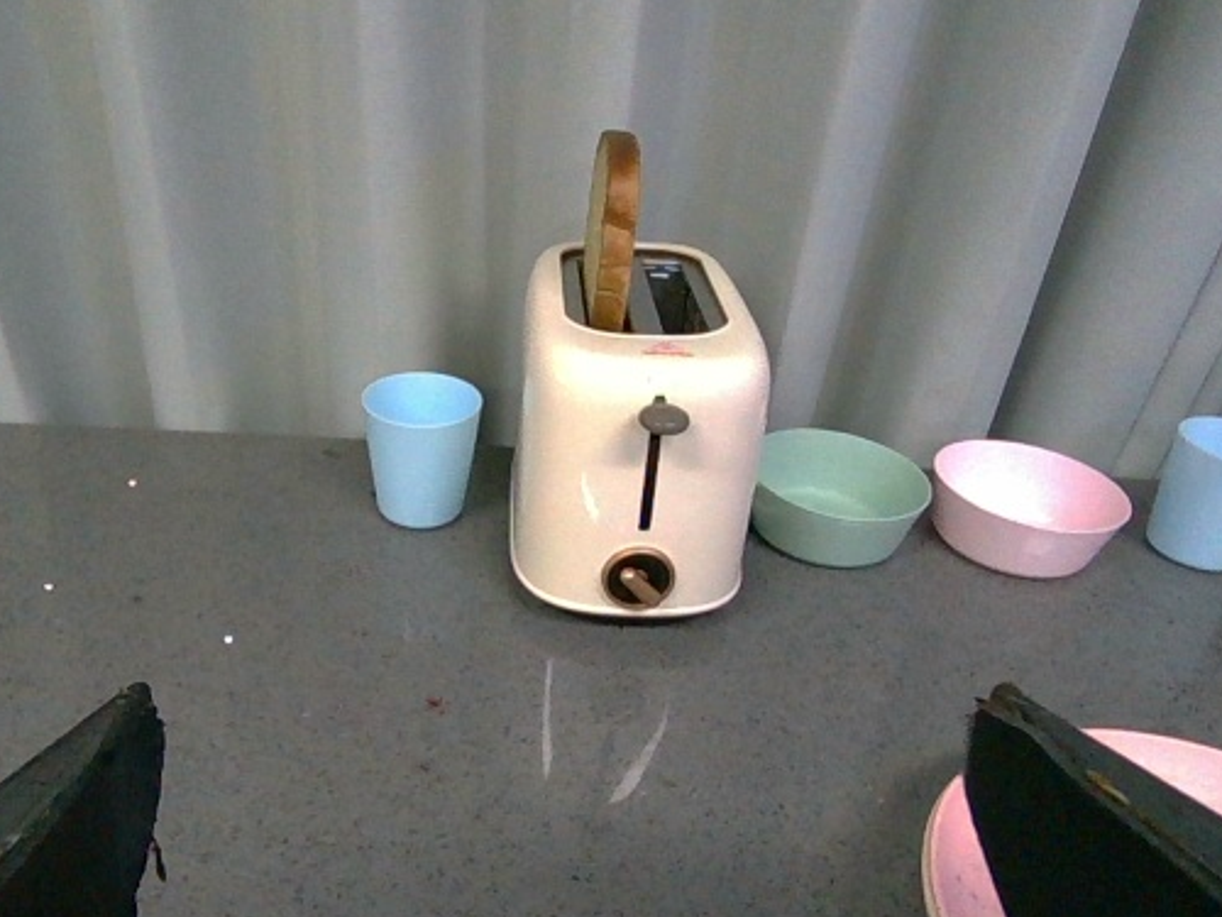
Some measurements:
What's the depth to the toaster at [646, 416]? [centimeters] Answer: 46.7 centimeters
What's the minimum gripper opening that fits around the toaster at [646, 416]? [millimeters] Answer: 126 millimeters
